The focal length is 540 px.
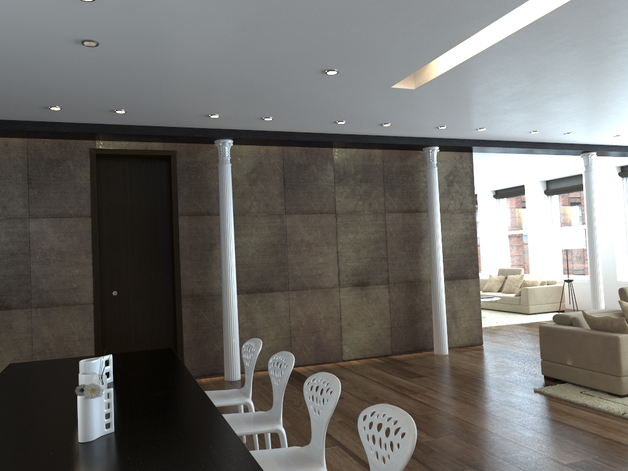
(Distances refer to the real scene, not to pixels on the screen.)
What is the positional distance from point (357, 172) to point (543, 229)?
24.0 feet

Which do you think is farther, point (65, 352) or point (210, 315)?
point (210, 315)

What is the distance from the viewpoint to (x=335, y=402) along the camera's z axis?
2.57m

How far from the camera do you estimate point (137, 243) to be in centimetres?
670

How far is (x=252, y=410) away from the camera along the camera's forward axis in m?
3.87

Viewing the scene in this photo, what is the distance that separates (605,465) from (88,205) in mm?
5604

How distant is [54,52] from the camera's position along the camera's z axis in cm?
394

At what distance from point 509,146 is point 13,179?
257 inches

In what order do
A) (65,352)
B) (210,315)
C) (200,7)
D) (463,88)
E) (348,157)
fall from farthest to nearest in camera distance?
(348,157) > (210,315) > (65,352) > (463,88) > (200,7)

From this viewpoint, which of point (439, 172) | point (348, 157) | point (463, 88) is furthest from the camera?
point (439, 172)

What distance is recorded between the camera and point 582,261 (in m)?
12.2

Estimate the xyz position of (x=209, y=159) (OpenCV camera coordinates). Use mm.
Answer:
(-1311, -958, 6821)

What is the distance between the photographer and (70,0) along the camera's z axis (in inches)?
125

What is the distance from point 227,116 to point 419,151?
3.18 metres

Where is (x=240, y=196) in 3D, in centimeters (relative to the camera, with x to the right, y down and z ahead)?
(-94, -50, 694)

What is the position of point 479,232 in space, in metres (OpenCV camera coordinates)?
(4.57, -0.08, 15.00)

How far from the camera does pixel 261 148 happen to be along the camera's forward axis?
7.07m

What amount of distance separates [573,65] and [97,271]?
536 cm

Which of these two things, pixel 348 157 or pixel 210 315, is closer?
pixel 210 315

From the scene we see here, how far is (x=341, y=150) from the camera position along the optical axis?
7466mm

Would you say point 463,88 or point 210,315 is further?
point 210,315

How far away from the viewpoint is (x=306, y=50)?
411 cm

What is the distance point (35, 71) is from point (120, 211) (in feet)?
8.37
